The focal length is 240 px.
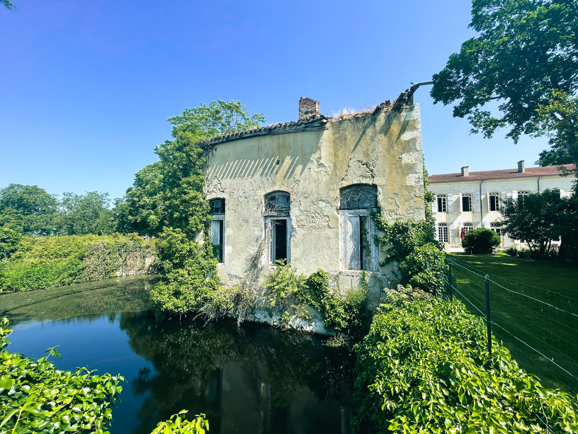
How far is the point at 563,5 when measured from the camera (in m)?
11.1

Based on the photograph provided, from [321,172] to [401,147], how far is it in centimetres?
239

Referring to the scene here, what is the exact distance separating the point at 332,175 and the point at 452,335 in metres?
5.15

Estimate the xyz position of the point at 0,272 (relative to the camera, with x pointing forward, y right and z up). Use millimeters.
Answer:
(11820, -14482, -2785)

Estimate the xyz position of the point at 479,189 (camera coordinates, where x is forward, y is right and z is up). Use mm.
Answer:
(26359, 21255, 3080)

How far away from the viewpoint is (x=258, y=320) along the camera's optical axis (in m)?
8.24

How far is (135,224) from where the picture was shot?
84.4 ft

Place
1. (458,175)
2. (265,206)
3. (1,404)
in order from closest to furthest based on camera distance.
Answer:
(1,404) → (265,206) → (458,175)

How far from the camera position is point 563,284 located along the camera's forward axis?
8695mm

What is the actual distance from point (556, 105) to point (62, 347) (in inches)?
721

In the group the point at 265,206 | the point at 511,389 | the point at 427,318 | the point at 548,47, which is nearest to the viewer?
the point at 511,389

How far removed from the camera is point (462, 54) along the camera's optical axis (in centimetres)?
1380

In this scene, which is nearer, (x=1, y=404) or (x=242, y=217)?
(x=1, y=404)

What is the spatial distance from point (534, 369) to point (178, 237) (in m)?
9.97

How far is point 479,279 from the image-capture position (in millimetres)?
9656

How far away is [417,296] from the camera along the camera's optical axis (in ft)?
16.3

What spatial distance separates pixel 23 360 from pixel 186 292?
661 centimetres

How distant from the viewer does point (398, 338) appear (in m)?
3.33

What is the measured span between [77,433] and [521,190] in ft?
116

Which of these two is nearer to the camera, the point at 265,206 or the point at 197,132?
the point at 265,206

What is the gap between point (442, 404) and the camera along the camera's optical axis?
6.47 feet

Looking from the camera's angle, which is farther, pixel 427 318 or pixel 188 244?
pixel 188 244

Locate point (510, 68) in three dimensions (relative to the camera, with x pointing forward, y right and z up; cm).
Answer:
(1262, 1187, 795)
